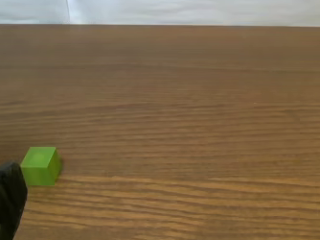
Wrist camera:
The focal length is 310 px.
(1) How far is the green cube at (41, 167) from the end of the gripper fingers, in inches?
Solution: My estimate: 9.0 inches.
